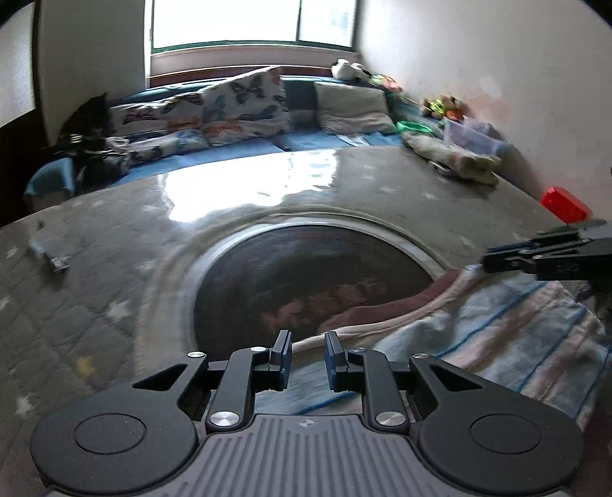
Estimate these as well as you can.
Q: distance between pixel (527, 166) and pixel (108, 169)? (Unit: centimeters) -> About 245.2 centimeters
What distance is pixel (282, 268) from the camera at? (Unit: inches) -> About 10.7 inches
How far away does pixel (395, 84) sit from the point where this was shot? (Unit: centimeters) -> About 207.7 centimeters
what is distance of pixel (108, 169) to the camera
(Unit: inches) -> About 41.2 inches
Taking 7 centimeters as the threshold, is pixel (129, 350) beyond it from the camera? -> Yes
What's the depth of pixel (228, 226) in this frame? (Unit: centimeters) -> About 31.5 centimeters
